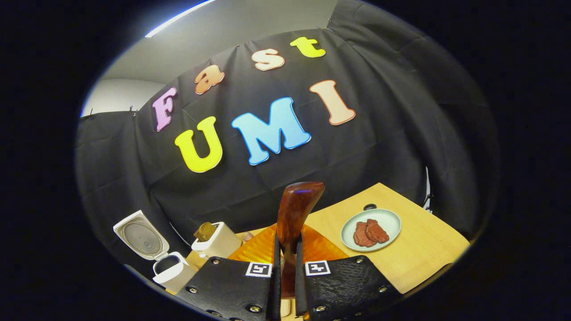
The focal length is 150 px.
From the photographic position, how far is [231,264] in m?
0.061

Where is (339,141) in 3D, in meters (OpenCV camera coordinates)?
(0.279, -0.125, 0.719)

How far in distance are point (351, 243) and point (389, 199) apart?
27.0 centimetres

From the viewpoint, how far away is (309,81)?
69.4 cm

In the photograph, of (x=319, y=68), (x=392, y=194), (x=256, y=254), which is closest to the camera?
(x=256, y=254)

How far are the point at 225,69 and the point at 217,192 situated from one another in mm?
907

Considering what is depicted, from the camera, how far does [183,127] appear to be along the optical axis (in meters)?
0.738

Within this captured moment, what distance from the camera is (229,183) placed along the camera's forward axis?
785mm

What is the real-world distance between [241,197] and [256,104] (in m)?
0.602

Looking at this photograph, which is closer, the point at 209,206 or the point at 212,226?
the point at 212,226

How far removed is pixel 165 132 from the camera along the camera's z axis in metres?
0.732

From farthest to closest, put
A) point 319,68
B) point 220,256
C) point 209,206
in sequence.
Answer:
point 209,206, point 319,68, point 220,256

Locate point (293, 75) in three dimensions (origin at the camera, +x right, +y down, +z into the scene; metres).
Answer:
(0.042, -0.570, 0.696)

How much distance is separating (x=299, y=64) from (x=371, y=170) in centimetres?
83.1

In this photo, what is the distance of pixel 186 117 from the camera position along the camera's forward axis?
28.75 inches

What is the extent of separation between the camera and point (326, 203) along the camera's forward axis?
0.765m

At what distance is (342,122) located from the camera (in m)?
0.708

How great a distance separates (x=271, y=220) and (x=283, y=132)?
0.582 meters

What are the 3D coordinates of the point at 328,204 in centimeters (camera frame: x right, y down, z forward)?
(23.4, 26.8, 76.5)

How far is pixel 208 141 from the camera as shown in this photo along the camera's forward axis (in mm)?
755

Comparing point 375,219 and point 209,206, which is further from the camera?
point 209,206

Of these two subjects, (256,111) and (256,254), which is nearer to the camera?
(256,254)

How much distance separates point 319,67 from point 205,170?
3.232 ft
